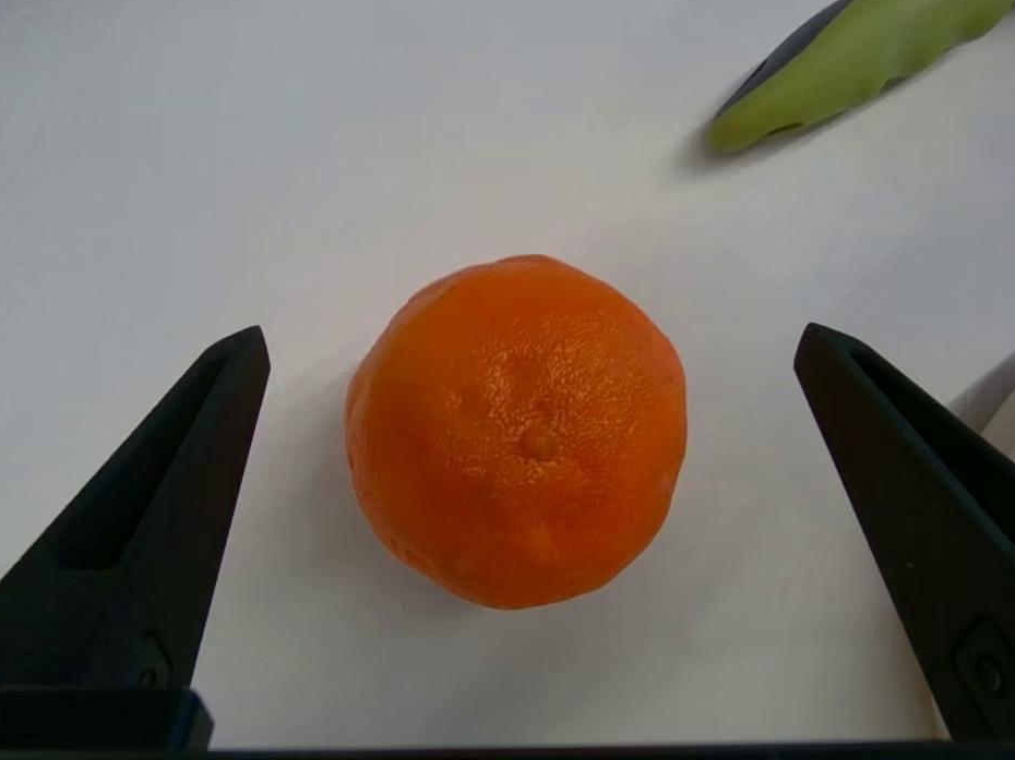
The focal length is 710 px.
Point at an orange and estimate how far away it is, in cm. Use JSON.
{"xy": [518, 387], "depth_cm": 12.4}
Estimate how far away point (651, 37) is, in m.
0.216
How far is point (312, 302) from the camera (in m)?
0.193
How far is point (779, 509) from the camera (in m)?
0.209
